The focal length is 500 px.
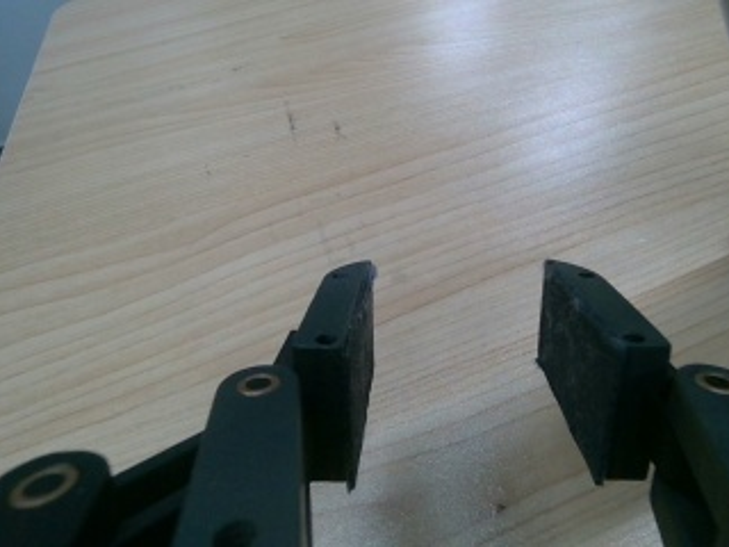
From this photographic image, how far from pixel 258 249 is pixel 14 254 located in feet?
0.358

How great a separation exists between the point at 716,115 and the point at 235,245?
0.697 feet

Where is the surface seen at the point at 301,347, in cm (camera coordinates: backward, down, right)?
(-7.5, 1.1, -0.9)

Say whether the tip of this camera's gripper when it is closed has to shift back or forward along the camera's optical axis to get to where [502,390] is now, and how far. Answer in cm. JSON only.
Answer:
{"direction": "forward", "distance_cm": 2.8}

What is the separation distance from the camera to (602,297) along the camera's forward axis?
83mm

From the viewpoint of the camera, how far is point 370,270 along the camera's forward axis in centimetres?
10.4

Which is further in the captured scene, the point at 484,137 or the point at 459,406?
the point at 484,137

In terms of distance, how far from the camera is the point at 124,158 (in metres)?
0.257

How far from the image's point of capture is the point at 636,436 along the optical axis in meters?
0.073

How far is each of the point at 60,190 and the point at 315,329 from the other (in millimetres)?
222

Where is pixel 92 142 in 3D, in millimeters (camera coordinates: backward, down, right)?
(-273, -69, -142)

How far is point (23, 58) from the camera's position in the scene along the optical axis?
124.7 cm

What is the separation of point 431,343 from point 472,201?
6.7 centimetres

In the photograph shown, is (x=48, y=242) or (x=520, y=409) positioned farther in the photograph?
(x=48, y=242)

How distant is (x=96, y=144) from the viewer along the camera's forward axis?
27.0 centimetres

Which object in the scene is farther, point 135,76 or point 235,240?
point 135,76

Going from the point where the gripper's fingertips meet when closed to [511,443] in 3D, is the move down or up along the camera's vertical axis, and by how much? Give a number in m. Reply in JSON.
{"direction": "down", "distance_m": 0.039}

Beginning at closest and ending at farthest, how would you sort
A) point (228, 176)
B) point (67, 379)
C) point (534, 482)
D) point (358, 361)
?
point (358, 361), point (534, 482), point (67, 379), point (228, 176)

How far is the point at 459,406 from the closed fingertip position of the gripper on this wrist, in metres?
0.042

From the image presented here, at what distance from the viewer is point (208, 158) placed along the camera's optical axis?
0.244 meters

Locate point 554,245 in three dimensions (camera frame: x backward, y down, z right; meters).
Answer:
(-0.172, -0.010, 0.068)

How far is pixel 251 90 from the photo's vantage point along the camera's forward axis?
28.3 centimetres

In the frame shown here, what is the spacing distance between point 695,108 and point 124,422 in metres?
0.256

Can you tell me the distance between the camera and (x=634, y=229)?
0.170 meters

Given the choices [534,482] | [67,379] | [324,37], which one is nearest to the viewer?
[534,482]

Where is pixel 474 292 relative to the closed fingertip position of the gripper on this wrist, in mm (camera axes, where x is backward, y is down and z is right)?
(-52, -1, 18)

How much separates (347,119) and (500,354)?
0.490 feet
